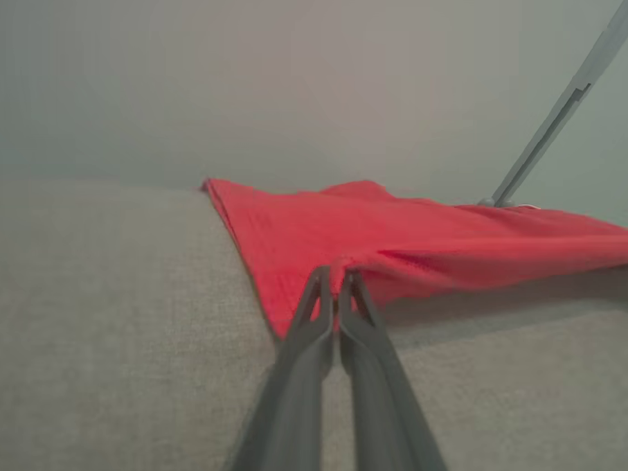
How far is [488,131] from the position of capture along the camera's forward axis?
0.565 metres

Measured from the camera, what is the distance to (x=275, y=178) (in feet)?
1.646

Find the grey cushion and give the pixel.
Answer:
(71, 333)

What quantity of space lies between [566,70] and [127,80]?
647mm

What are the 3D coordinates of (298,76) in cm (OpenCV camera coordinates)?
(-1.9, -19.0, 40.6)

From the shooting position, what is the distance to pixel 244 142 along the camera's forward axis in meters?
0.448

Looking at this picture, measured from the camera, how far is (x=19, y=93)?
33.8 cm

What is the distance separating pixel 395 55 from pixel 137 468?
0.460 meters

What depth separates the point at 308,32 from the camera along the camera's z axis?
0.371m

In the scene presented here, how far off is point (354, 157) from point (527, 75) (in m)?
0.311

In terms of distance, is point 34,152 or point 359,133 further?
point 359,133

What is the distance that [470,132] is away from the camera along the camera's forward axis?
21.81 inches

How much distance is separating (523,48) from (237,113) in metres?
0.425

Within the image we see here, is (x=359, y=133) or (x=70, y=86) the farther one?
(x=359, y=133)

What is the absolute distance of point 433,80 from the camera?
0.464m

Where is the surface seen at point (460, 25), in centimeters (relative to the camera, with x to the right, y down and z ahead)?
(18.8, -27.1, 41.6)

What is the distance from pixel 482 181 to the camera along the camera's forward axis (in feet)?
2.123
